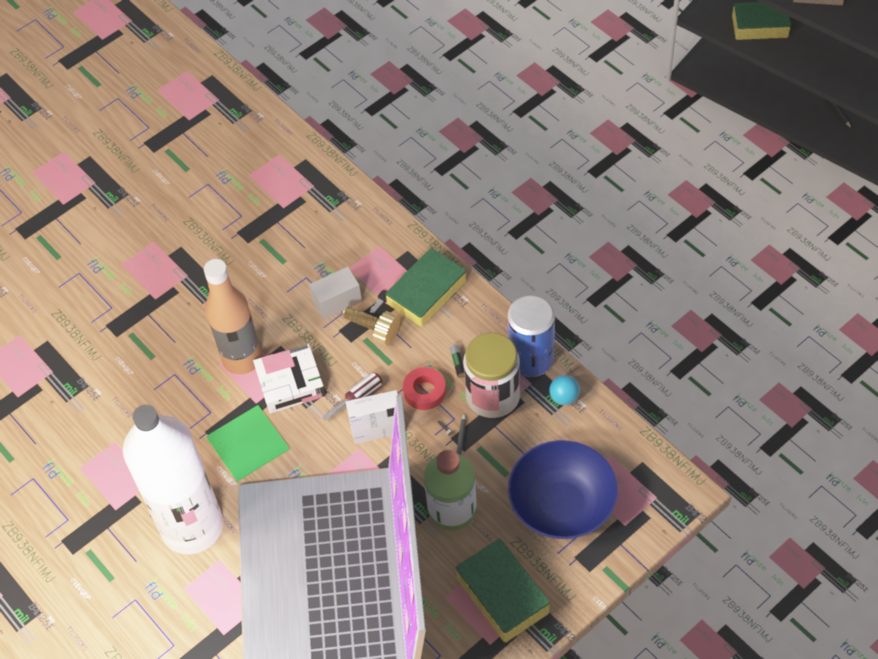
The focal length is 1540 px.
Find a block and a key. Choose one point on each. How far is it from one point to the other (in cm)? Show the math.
Block: at (335, 293), depth ≈ 228.1 cm
Key: at (380, 301), depth ≈ 232.1 cm
Difference in the image plane ≈ 6.6 cm
Depth difference = 232.1 − 228.1 = 4.0 cm
Distance = √(difference in the image plane² + depth difference²) = √(6.6² + 4.0²) = 7.7 cm
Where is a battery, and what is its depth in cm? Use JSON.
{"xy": [457, 360], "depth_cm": 224.4}
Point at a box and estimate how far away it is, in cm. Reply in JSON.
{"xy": [372, 417], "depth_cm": 214.1}
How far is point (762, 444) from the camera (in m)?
3.051
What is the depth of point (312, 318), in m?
2.313
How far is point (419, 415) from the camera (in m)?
2.214
